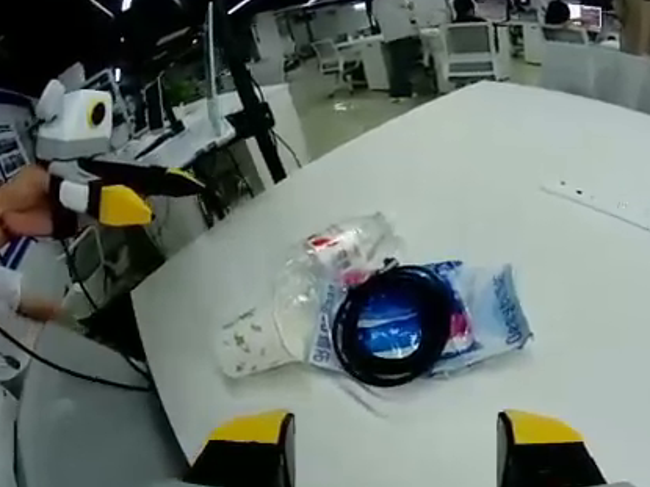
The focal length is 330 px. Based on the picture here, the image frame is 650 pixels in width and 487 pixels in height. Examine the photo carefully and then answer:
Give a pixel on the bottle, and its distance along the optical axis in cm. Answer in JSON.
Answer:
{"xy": [325, 254], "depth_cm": 36.3}

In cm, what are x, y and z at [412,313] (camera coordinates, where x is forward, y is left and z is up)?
(29.4, -8.1, -6.5)

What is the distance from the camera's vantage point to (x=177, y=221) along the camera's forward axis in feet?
5.77

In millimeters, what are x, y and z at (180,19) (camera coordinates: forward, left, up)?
(4192, 2607, 3703)

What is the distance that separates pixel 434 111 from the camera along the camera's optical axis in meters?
0.78

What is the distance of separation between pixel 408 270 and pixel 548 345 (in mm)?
158

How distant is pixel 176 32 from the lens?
4.33 meters

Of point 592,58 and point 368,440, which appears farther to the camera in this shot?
point 592,58

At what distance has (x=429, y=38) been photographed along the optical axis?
2.94 metres

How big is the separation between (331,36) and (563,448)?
19.269ft

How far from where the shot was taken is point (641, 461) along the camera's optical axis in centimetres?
11.9

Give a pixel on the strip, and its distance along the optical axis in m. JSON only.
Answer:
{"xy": [630, 215], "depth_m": 0.309}

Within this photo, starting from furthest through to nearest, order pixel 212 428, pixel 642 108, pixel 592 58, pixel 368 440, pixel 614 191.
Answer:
pixel 592 58
pixel 642 108
pixel 614 191
pixel 212 428
pixel 368 440

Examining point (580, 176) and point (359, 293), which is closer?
point (359, 293)

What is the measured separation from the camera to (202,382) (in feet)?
1.11

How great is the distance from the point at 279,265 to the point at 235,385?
18.4 cm

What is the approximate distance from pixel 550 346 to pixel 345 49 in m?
4.87

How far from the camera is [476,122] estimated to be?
2.172 feet

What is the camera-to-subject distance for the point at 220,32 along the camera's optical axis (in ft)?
1.86
